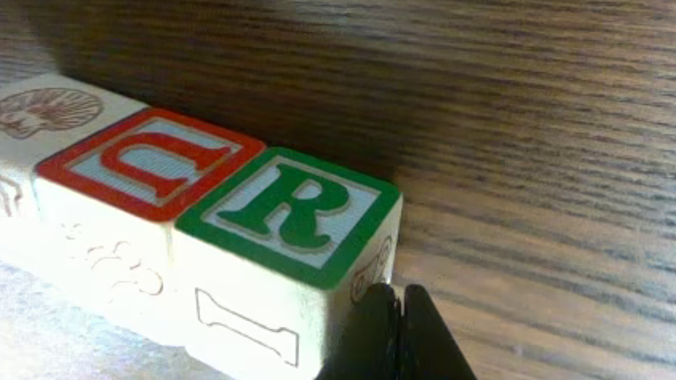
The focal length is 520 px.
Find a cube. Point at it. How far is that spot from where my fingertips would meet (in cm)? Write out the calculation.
Where the fingertips would meet: at (392, 309), depth ~ 9.5 cm
Cube: at (282, 243), depth ~ 8.1 cm
Forward = object depth - fingertip depth = 8.1 - 9.5 = -1.4 cm
Right of the fingertips ~ -1.7 cm
Down from the fingertips ~ -1.5 cm
Straight-line distance = sqrt(forward**2 + right**2 + down**2) = sqrt((-1.4)**2 + (-1.7)**2 + (-1.5)**2) = 2.7 cm
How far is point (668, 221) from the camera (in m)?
0.086
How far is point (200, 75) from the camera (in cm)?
10.9
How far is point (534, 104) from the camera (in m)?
0.086
